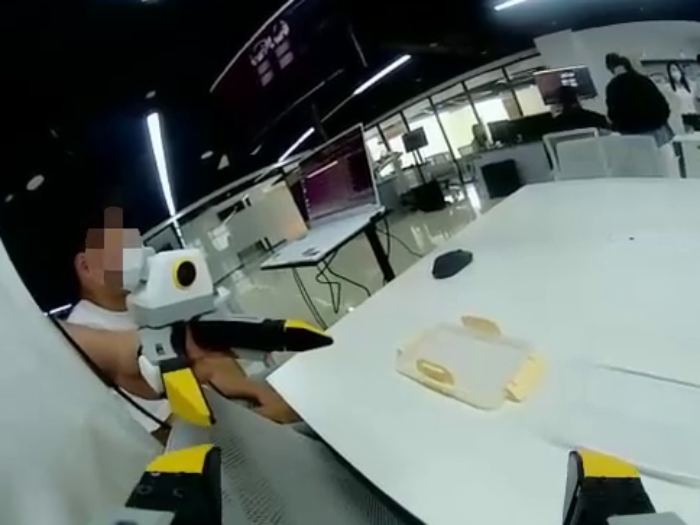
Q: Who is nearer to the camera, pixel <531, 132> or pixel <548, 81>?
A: The closer one is pixel <548, 81>.
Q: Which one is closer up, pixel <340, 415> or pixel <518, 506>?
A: Pixel <518, 506> sits closer.
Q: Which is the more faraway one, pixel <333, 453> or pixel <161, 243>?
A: Pixel <161, 243>, it's more distant.
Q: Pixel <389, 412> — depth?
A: Pixel <389, 412> sits about 12.9 in away.
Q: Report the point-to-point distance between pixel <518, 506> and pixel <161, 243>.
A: I'd say 234.3 in.
